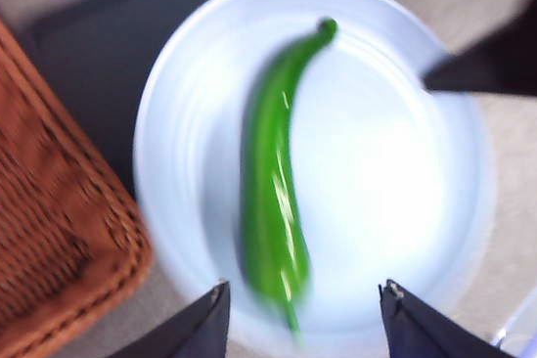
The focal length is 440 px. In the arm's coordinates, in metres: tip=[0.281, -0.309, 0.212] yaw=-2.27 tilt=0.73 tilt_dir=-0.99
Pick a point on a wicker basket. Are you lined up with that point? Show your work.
Wicker basket: pixel (68, 248)
Where the gripper would land if lowered vertically: (240, 334)
Offset right in the picture ≈ -0.114 m
Offset up in the picture ≈ 0.053 m
Picture right, in the arm's axes = (cos(yaw), sin(yaw)) = (cos(-2.27), sin(-2.27)) = (-0.644, -0.765)
Picture up, in the arm's axes = (-sin(yaw), cos(yaw)) = (0.765, -0.644)
Move = offset right · picture right + offset up · picture up = -0.114 · (-0.644, -0.765) + 0.053 · (0.765, -0.644) = (0.114, 0.053) m
Goal = tip + move = (0.281, -0.309) + (0.114, 0.053) = (0.395, -0.256) m
Length of the move = √(0.114² + 0.053²) = 0.126 m
Lined up (within 0.02 m)? 0.126 ≥ 0.02, so no
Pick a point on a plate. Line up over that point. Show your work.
Plate: pixel (392, 163)
Where the gripper would land if lowered vertically: (240, 334)
Offset right in the picture ≈ 0.093 m
Offset up in the picture ≈ 0.110 m
Picture right, in the arm's axes = (cos(yaw), sin(yaw)) = (cos(-2.27), sin(-2.27)) = (-0.644, -0.765)
Picture up, in the arm's axes = (-sin(yaw), cos(yaw)) = (0.765, -0.644)
Move = offset right · picture right + offset up · picture up = 0.093 · (-0.644, -0.765) + 0.110 · (0.765, -0.644) = (0.024, -0.142) m
Goal = tip + move = (0.281, -0.309) + (0.024, -0.142) = (0.305, -0.451) m
Length of the move = √(0.024² + (-0.142)²) = 0.144 m
Already lined up (within 0.02 m)? 0.144 ≥ 0.02, so no
